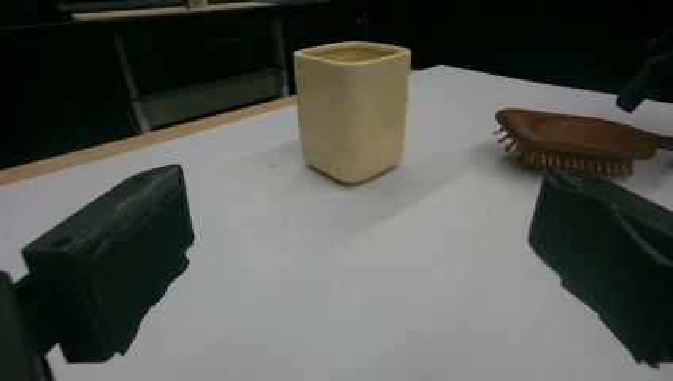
Edge to edge, the cup @ (351, 75) spans 95 millimeters.
Of the two, the cup @ (351, 75) and the brush @ (553, 140), the one nearest the camera is the cup.
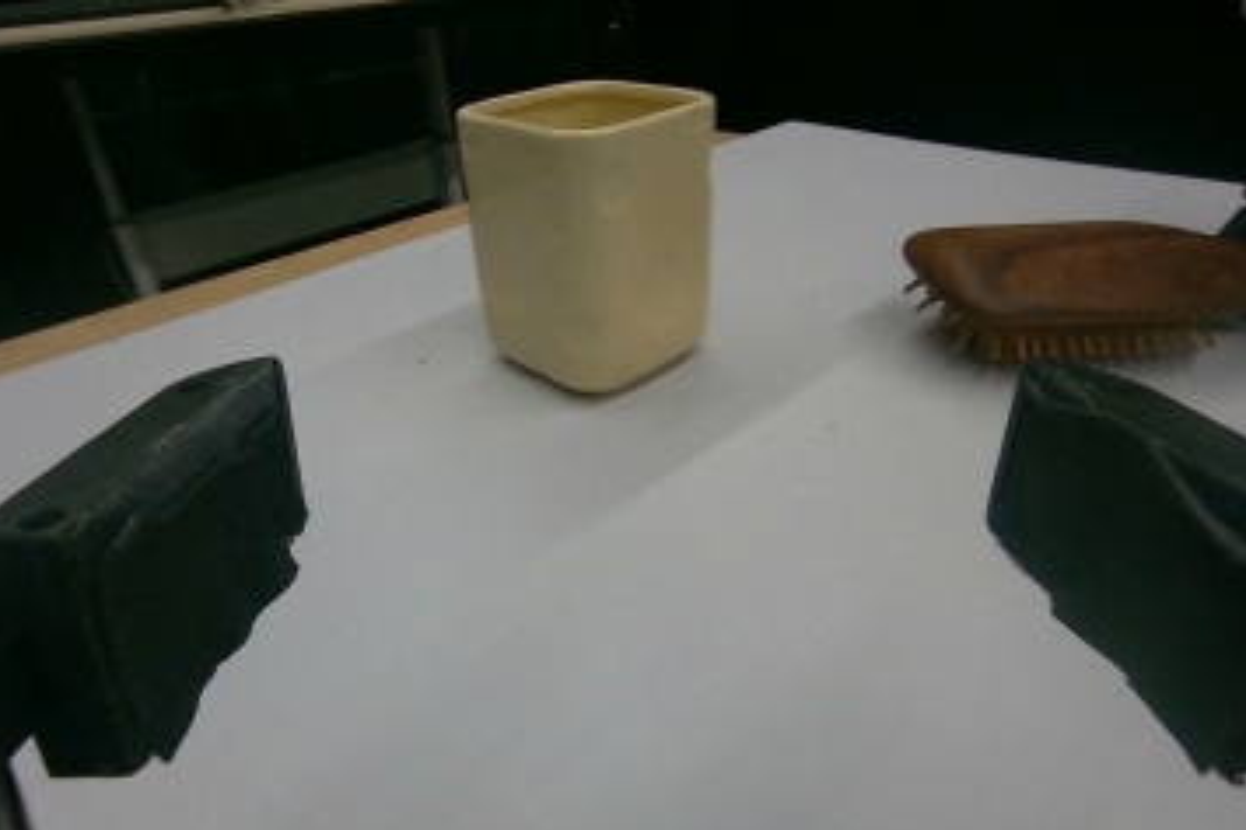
Of the two, the brush @ (1055, 288) and the cup @ (586, 152), the one nearest the camera is the cup.
